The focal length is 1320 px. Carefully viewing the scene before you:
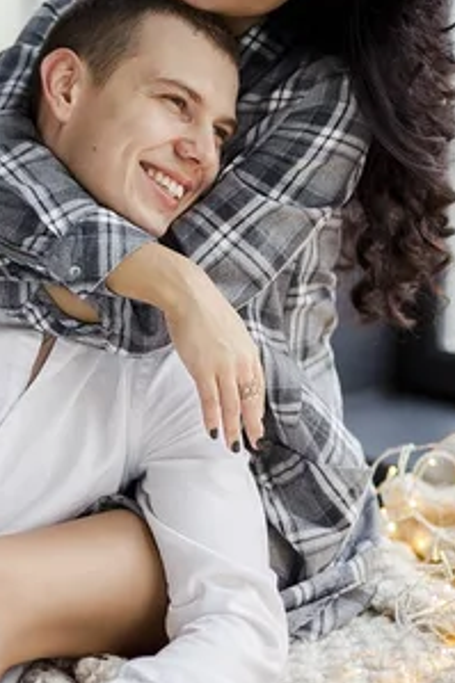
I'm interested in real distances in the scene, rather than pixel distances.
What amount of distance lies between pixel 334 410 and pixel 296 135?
0.36 m

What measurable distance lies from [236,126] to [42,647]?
69 cm

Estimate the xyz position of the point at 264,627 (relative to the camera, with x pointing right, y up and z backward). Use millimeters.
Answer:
(37, -294, -1364)

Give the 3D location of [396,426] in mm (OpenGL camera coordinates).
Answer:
(309, -155, -2443)

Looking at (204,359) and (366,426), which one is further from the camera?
(366,426)

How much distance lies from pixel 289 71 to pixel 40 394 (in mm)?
545

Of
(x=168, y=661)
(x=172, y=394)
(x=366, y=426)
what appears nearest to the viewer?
(x=168, y=661)

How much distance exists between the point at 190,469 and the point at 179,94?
0.43m

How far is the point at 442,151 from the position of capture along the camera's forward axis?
1.71 m

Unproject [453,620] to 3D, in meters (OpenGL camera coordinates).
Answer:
(0.27, -0.33, -1.58)

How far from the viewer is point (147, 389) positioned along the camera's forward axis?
1.52 m

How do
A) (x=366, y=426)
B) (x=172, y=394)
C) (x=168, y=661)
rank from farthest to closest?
(x=366, y=426) > (x=172, y=394) > (x=168, y=661)

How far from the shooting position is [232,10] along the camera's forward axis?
5.31 ft

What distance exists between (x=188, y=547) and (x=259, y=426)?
16cm

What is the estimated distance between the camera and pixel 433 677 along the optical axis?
56.0 inches

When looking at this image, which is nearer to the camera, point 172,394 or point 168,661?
point 168,661

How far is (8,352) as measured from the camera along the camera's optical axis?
4.86 feet

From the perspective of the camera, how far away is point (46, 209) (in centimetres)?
140

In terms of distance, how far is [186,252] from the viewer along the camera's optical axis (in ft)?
4.99

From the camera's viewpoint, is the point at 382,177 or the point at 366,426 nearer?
the point at 382,177

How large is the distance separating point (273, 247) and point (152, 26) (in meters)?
0.30

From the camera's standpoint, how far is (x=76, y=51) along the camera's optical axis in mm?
1578

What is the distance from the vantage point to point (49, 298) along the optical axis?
1.47 metres
